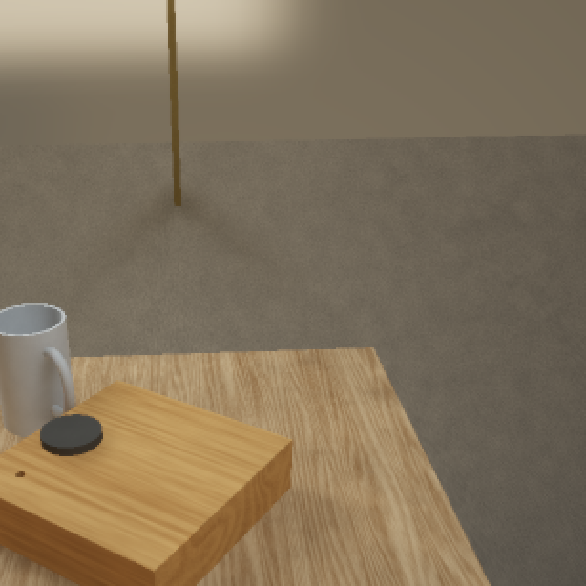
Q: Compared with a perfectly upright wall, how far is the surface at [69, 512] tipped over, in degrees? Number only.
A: 90
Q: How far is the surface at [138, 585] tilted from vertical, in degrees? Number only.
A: 0
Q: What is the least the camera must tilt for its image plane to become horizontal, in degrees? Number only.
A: 67
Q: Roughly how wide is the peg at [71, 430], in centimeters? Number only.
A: 5
